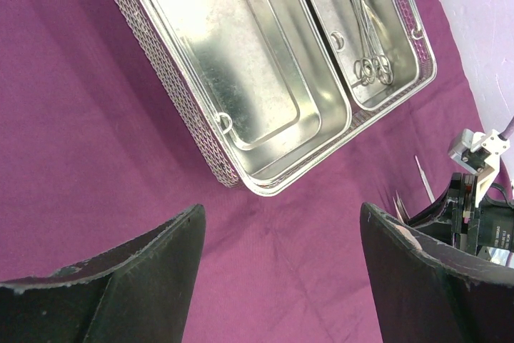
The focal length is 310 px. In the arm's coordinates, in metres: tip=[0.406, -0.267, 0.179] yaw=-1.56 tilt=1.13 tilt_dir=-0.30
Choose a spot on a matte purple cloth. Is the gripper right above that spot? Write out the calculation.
Matte purple cloth: pixel (92, 168)
Spot straight below the gripper: (188, 216)
Offset right in the image ≈ -0.079 m
Offset up in the image ≈ 0.038 m
Image right, in the arm's axes = (cos(yaw), sin(yaw)) = (cos(-1.56), sin(-1.56)) = (0.011, -1.000)
Image up, in the arm's axes = (-sin(yaw), cos(yaw)) = (1.000, 0.011)
Move = offset right · image right + offset up · image up = -0.079 · (0.011, -1.000) + 0.038 · (1.000, 0.011) = (0.037, 0.079) m
Target = tip + move = (0.406, -0.267) + (0.037, 0.079) = (0.443, -0.188) m
Length of the move = √(0.037² + 0.079²) = 0.087 m
Lined up (within 0.02 m)? 0.087 ≥ 0.02, so no
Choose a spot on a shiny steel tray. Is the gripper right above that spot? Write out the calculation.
Shiny steel tray: pixel (243, 57)
Spot straight below the gripper: (188, 216)
Offset right in the image ≈ 0.049 m
Offset up in the image ≈ 0.164 m
Image right, in the arm's axes = (cos(yaw), sin(yaw)) = (cos(-1.56), sin(-1.56)) = (0.011, -1.000)
Image up, in the arm's axes = (-sin(yaw), cos(yaw)) = (1.000, 0.011)
Move = offset right · image right + offset up · image up = 0.049 · (0.011, -1.000) + 0.164 · (1.000, 0.011) = (0.165, -0.047) m
Target = tip + move = (0.406, -0.267) + (0.165, -0.047) = (0.571, -0.314) m
Length of the move = √(0.165² + (-0.047)²) = 0.172 m
Lined up (within 0.02 m)? 0.172 ≥ 0.02, so no
